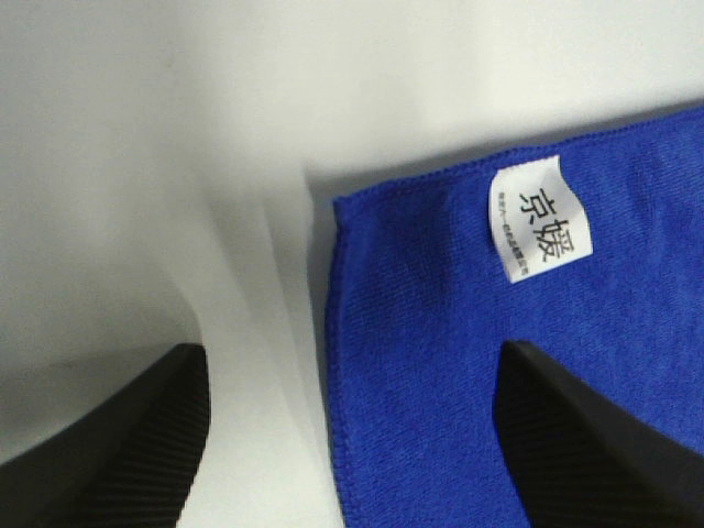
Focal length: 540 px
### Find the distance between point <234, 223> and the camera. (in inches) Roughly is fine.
around 5 inches

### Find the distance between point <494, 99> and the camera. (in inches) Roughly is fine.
around 6 inches

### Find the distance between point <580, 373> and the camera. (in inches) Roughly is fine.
around 7 inches

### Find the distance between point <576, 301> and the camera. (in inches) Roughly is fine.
around 7 inches

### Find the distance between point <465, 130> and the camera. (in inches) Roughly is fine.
around 6 inches

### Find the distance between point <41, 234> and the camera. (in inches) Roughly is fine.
around 4 inches

